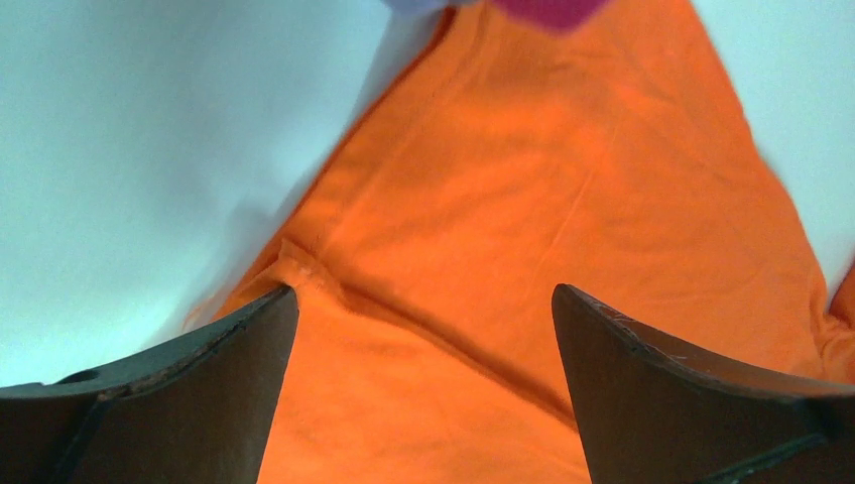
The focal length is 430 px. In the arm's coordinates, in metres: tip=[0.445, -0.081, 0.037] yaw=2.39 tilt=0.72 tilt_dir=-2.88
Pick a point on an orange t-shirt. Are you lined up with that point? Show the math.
Orange t-shirt: at (547, 163)
Where the gripper would land if lowered straight down: (395, 270)
Gap right in the image ~ 0.072 m
Gap up in the image ~ 0.039 m
Image right, in the arm's axes = (cos(yaw), sin(yaw)) = (cos(2.39), sin(2.39)) = (-0.731, 0.683)
Image up, in the arm's axes = (-sin(yaw), cos(yaw)) = (-0.683, -0.731)
Move = gap right * image right + gap up * image up = 0.072 * (-0.731, 0.683) + 0.039 * (-0.683, -0.731) = (-0.079, 0.021) m
Target = tip + move = (0.445, -0.081) + (-0.079, 0.021) = (0.366, -0.060) m
Distance to move = sqrt((-0.079)**2 + 0.021**2) = 0.082 m
Lined up (within 0.02 m)? 0.082 >= 0.02, so no
